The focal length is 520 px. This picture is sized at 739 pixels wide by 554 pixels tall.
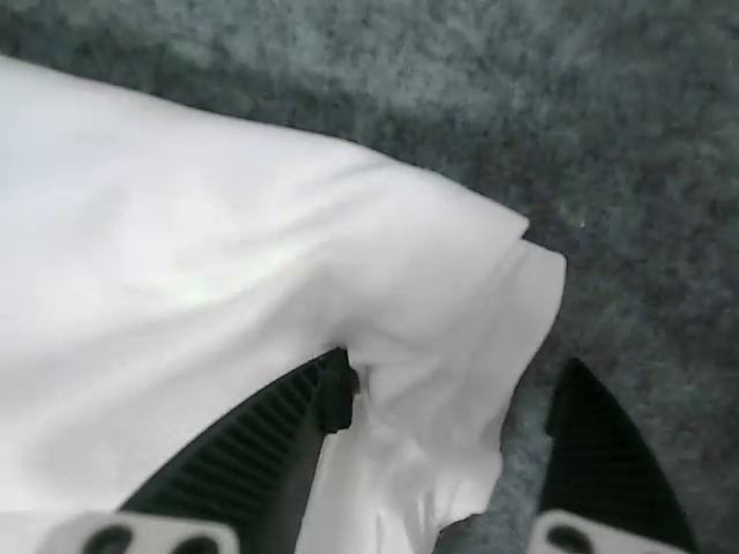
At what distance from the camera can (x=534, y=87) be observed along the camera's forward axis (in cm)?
10.2

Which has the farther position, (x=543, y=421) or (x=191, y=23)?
(x=543, y=421)

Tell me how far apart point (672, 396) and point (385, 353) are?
68 millimetres

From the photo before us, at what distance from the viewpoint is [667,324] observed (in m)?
0.116

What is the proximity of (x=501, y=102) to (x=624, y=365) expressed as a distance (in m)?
0.065

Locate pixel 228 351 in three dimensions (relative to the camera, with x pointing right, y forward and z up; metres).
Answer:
(-0.033, 0.113, -0.016)

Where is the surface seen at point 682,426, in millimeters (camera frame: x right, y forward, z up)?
(72, 124, -35)

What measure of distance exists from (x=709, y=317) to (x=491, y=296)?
2.00 inches

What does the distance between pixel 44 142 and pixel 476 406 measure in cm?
10.4

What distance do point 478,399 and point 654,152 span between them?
63 mm

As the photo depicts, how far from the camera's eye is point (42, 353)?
0.112 metres

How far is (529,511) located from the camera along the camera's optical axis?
132 mm

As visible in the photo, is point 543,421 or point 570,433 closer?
point 570,433

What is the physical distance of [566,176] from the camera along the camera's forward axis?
0.107 meters

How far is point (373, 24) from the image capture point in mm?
99

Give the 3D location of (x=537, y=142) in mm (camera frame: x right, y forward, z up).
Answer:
(31, 105, 27)

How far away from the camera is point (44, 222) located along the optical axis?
105 millimetres

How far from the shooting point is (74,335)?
0.111m

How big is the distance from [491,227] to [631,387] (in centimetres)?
5.3

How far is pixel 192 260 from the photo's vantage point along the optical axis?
0.355ft
